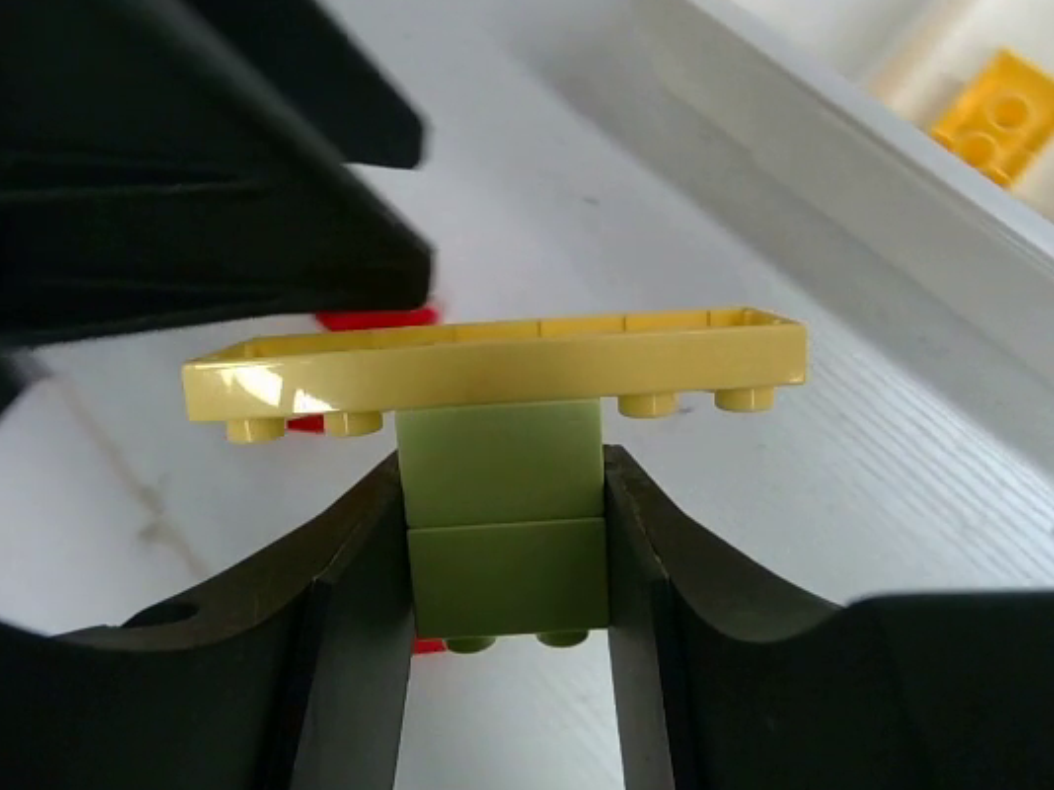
If you numbered the lego at (1013, 109) and the green brick at (494, 465) from left to right, which would get number 1: the lego at (1013, 109) or the green brick at (494, 465)? -> the green brick
From the camera's view, does putting your hand on the right side of the lego at (1013, 109) and pushing move the lego at (1013, 109) toward the green brick at (494, 465)? -> yes
Switching sharp focus from the lego at (1013, 109) to the green brick at (494, 465), should the focus distance move nearer or farther? -> nearer
Suppose the picture is shown in a mirror. Does the white tray at (820, 16) then appear on the right? -> no
Hit the white tray at (820, 16) from its left side, as seen in the image: would it move toward the picture's middle? -> no
